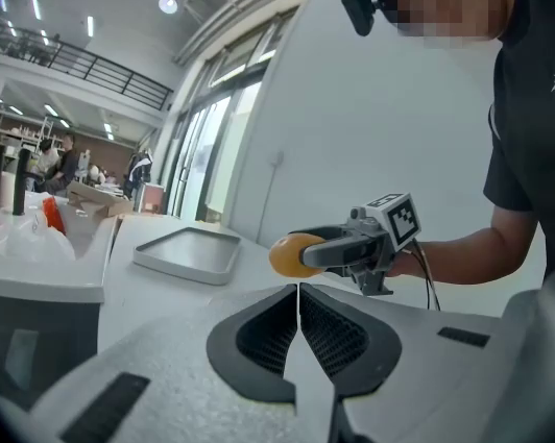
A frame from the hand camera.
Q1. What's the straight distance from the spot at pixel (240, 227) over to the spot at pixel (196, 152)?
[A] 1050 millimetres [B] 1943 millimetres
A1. [B]

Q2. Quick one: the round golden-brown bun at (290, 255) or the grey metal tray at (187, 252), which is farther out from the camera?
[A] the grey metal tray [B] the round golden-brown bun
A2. [A]

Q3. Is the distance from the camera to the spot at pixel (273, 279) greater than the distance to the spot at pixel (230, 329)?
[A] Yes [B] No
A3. [A]

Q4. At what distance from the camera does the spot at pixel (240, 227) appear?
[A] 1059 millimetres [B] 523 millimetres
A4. [A]

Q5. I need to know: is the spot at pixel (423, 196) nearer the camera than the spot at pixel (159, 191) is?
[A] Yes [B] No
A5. [A]

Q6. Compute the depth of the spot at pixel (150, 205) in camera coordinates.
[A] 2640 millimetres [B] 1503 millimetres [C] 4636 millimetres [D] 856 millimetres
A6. [A]

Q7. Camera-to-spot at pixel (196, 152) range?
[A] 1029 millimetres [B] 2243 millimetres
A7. [B]

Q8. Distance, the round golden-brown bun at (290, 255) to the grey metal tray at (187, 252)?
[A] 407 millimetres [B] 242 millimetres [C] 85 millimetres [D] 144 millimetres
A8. [A]

